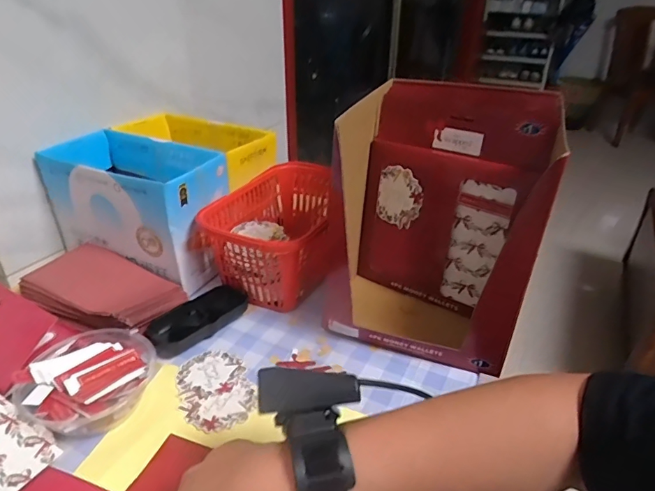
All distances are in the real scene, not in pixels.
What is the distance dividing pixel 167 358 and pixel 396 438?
0.968ft

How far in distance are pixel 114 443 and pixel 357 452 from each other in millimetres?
240

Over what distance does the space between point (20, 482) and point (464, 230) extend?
46.5 cm

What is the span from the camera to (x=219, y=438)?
0.410 meters

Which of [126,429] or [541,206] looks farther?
[126,429]

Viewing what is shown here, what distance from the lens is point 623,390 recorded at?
0.286 meters

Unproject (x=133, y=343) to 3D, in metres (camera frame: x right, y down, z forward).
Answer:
(-0.200, 0.101, 0.468)

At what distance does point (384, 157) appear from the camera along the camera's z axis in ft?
1.780

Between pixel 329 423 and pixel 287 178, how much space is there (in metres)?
0.445

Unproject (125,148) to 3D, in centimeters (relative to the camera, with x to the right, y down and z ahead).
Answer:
(-29.2, -14.1, 65.8)

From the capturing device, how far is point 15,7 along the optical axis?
1.705 ft

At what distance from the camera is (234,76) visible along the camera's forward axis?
1.117m

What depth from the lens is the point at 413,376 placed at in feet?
1.566

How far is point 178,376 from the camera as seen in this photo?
0.470 meters

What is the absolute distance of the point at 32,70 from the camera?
22.18 inches

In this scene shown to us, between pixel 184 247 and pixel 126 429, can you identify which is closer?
pixel 126 429

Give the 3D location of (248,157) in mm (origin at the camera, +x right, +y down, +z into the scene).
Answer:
(-108, -121, 627)

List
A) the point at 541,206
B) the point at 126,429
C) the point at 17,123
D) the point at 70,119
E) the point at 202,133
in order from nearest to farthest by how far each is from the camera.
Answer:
the point at 541,206, the point at 126,429, the point at 17,123, the point at 70,119, the point at 202,133

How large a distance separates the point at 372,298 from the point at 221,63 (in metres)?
0.771

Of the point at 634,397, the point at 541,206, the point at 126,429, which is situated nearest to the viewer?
the point at 634,397

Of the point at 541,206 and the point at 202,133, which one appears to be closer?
the point at 541,206

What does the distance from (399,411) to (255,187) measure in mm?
419

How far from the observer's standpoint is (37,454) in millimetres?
370
